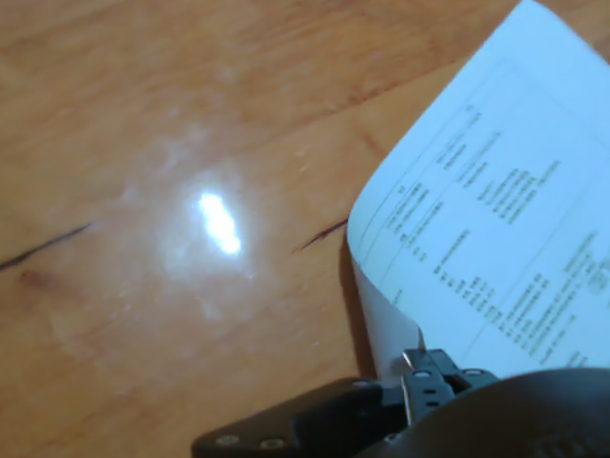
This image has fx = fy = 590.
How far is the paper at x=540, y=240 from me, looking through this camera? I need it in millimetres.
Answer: 326 mm
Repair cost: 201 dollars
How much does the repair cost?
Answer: 201 dollars
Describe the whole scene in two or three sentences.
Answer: A white sheet with printed text curls up on the right side of a shiny, warm brown wooden surface. A bright reflection of light shows on the wood, along with a couple of dark streaks. Black gripper parts reach in from the bottom edge, close to the curled sheet.
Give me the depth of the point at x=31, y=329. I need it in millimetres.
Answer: 287 mm
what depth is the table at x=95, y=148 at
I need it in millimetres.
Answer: 305 mm
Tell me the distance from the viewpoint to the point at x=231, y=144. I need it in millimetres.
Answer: 314 mm
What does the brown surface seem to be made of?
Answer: Varnished wood
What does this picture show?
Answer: It shows a black gripper next to a curled, printed sheet of paper on a glossy wooden surface.
